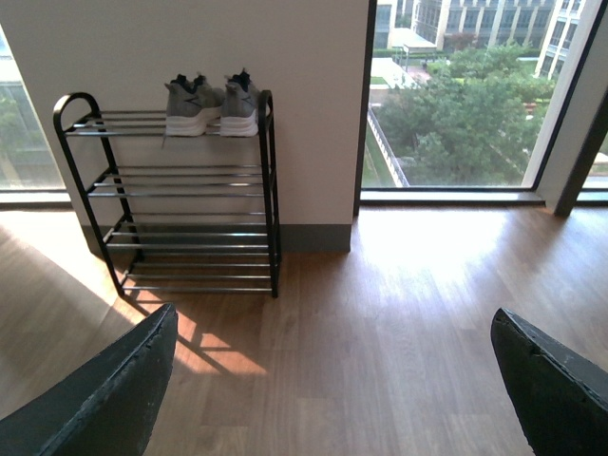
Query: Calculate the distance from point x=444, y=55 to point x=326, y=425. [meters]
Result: 1.28 metres
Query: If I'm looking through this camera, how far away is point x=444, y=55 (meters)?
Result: 1.36 metres
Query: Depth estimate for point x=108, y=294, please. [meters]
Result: 1.16 metres
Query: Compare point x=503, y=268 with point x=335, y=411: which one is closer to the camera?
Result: point x=335, y=411
